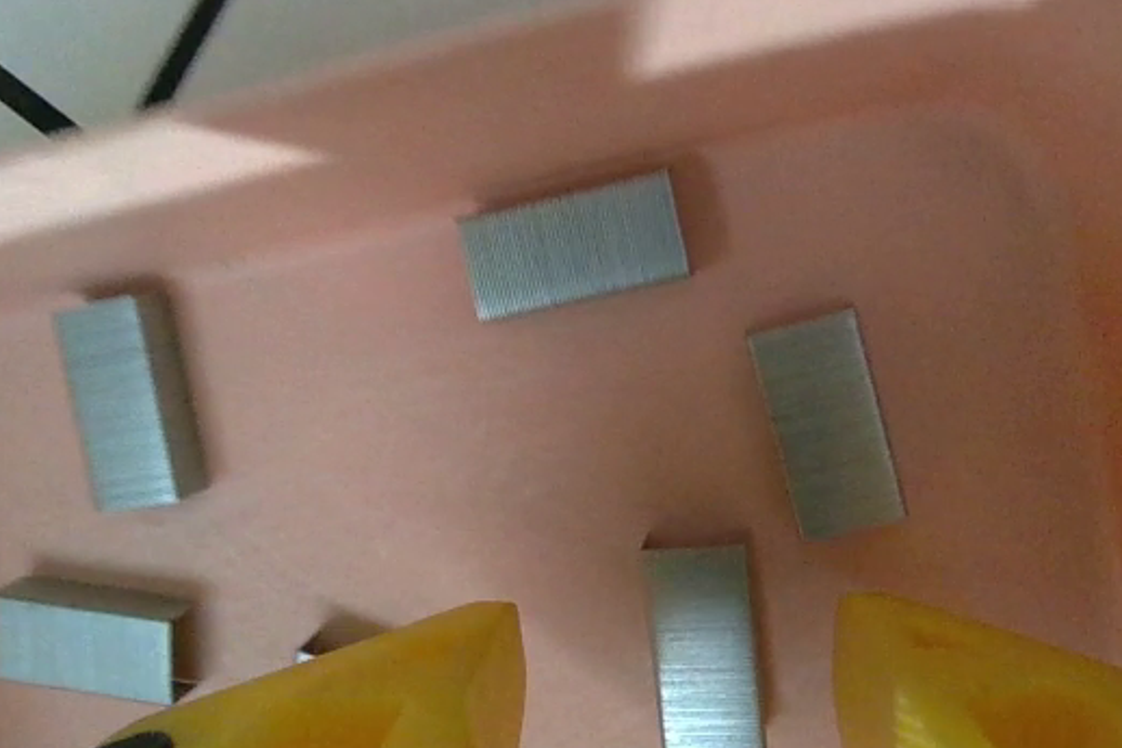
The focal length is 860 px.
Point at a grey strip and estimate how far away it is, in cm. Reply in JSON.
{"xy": [813, 365], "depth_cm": 9.7}
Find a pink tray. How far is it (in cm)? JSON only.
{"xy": [1042, 131], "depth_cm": 9.2}
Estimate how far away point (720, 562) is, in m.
0.102
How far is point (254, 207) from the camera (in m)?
0.097
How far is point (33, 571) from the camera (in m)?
0.120
